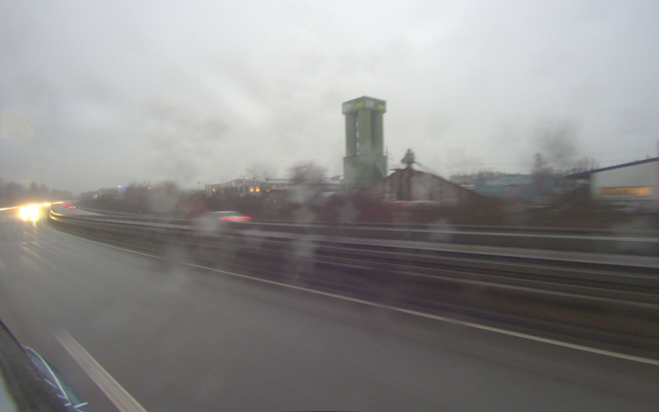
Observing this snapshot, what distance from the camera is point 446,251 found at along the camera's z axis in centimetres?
637

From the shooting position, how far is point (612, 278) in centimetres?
428

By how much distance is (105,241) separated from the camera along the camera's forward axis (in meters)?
17.2

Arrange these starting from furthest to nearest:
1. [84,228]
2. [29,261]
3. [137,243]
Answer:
[84,228] → [137,243] → [29,261]

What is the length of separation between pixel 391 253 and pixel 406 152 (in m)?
70.7

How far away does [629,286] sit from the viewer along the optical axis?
166 inches

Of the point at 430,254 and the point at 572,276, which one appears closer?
the point at 572,276

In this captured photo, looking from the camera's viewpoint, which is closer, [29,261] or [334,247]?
[334,247]

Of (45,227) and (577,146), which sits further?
(45,227)

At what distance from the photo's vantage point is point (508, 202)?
2218cm

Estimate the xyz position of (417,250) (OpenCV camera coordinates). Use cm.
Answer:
(187, 89, 690)

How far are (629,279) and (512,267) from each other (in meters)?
1.30

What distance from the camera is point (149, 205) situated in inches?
2483

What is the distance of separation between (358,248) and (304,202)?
1084 inches

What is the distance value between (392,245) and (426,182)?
68.4 meters

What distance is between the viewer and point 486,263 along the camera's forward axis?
5324 millimetres

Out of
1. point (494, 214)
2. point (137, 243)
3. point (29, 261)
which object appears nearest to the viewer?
point (29, 261)

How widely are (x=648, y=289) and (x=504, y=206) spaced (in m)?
18.0

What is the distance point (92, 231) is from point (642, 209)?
105 feet

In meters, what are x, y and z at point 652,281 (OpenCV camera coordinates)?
(3.87, 0.88, 4.04)

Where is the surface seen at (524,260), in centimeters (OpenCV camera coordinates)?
(318, 86, 544)

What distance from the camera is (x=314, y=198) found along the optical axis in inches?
1383

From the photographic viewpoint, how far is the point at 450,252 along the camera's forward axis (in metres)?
6.31
